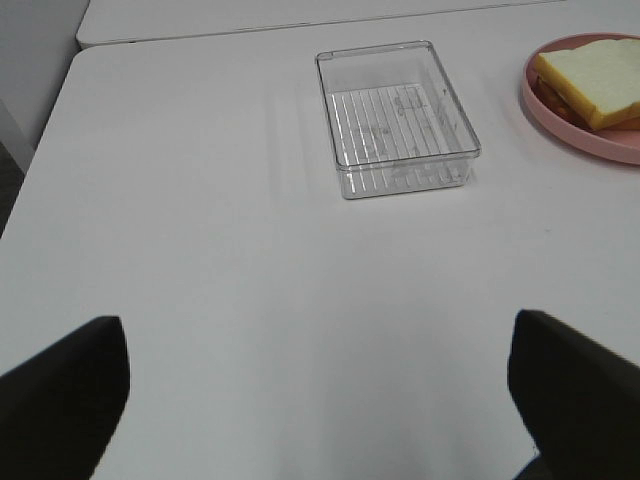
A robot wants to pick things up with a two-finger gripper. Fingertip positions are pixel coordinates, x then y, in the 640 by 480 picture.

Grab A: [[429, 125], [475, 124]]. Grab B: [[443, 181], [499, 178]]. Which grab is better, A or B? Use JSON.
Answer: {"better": "A", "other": "finger_hits_object"}

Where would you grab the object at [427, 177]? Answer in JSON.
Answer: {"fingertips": [[423, 116], [472, 111]]}

